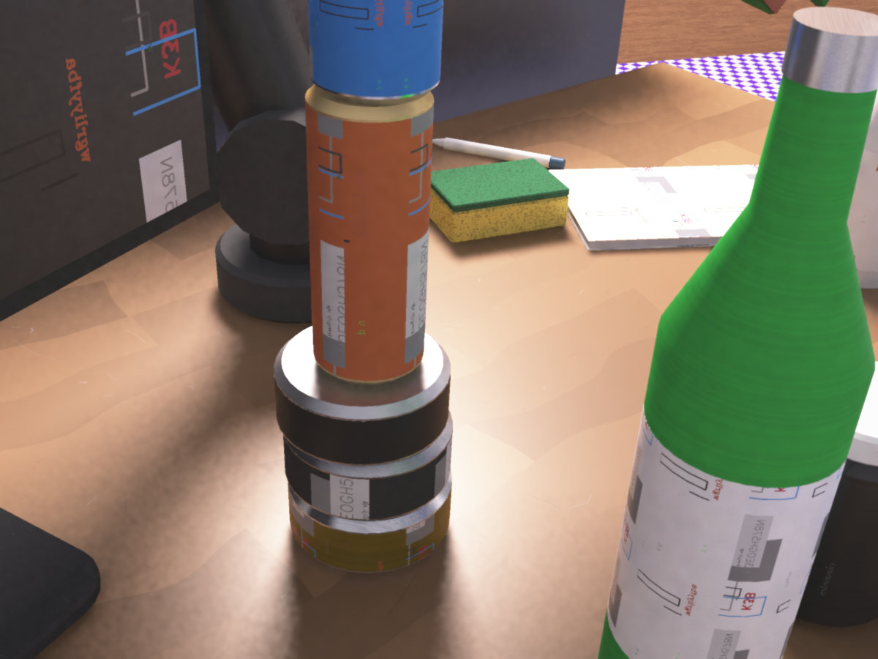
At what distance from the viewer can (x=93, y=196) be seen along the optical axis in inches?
20.68

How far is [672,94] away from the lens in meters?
1.141

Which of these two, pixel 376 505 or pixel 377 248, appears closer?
pixel 377 248

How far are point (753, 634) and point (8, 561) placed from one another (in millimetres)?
348

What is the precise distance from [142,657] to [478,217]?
45.1 cm

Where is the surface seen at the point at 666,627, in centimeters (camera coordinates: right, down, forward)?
(9.0, 11.7, 40.9)

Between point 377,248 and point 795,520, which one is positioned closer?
point 795,520

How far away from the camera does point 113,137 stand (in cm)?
52.5

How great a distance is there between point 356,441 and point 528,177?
437mm

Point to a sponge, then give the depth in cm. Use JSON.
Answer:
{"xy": [497, 200], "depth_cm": 81.7}

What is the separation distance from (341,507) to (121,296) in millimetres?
319

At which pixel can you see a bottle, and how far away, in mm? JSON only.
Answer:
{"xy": [756, 381], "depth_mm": 342}

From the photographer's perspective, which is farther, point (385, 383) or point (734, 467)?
point (385, 383)

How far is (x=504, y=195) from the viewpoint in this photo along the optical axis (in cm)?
82.5

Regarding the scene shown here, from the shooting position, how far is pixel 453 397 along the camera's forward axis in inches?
25.64

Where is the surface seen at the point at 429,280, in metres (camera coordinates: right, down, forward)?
(-0.007, -0.037, 0.774)

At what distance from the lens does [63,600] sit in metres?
0.487

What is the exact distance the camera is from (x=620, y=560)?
0.428m

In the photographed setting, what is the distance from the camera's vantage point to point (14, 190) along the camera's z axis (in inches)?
18.93
